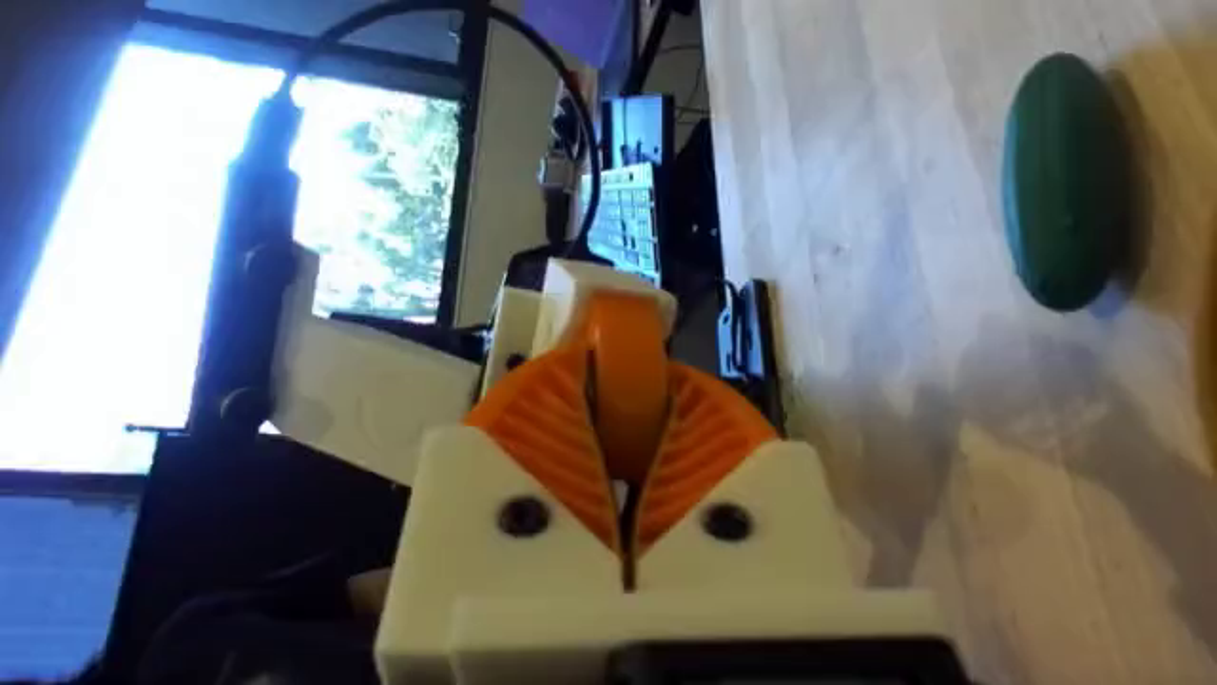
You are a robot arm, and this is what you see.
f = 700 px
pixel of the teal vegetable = 1062,181
